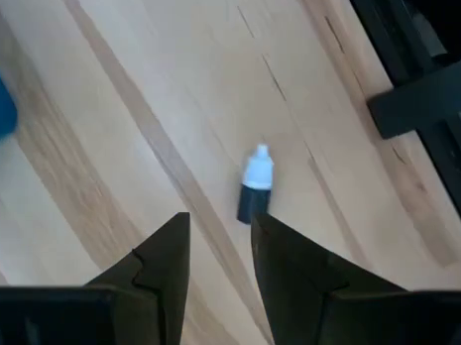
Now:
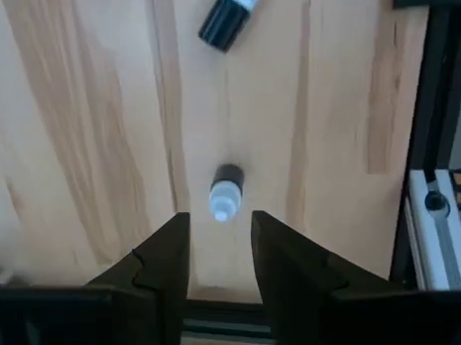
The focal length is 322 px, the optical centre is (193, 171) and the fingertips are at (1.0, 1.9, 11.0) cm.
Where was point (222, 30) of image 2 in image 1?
[256, 211]
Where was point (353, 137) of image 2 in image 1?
[408, 242]
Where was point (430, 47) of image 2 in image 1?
[434, 153]
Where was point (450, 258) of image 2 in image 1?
out of view
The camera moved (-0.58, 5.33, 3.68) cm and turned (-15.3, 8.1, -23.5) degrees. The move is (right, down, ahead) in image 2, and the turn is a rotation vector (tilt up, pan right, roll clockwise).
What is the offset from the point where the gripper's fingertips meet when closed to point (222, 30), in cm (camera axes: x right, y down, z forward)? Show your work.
Match in image 1: (256, 211)
Lens distortion: small
Corrected for the turn = (256, 211) rotated by (15.3, -8.1, 23.5) degrees = (207, 139)
Parallax in y = 139 - 30 = 109 px
Pixels from centre = 139 - 171 = -32 px
Depth = (focal length * move down - pixels from centre * move ahead) / parallax = (322 * 5.33 - (-32) * 3.68) / 109 = (1716.26 - (-117.76)) / 109 = 1834.02 / 109 = 16.8 cm
Right of the camera = (x - centre x) * depth / focal length = (222 - 193) * 16.8 / 322 = 1.5 cm
Down from the camera = (y - centre y) * depth / focal length = (30 - 171) * 16.8 / 322 = -7.4 cm
Offset = (right, down, depth) - fingertips = (1.5, -7.4, 16.8) - (1.0, 1.9, 11.0) = (0.5, -9.3, 5.8) cm
Between the fingers? no
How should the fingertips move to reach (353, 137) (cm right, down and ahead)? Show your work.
Match in image 1: (408, 242)
Lens distortion: small
Corrected for the turn = (408, 242) rotated by (15.3, -8.1, 23.5) degrees = (316, 217)
Parallax in y = 217 - 137 = 80 px
Pixels from centre = 217 - 171 = 46 px
Depth = (focal length * move down - pixels from centre * move ahead) / parallax = (322 * 5.33 - 46 * 3.68) / 80 = (1716.26 - 169.28) / 80 = 1546.98 / 80 = 19.3 cm
Right of the camera = (x - centre x) * depth / focal length = (353 - 193) * 19.3 / 322 = 9.6 cm
Down from the camera = (y - centre y) * depth / focal length = (137 - 171) * 19.3 / 322 = -2.0 cm
Offset = (right, down, depth) - fingertips = (9.6, -2.0, 19.3) - (1.0, 1.9, 11.0) = (8.6, -3.9, 8.3) cm
Between the fingers? no
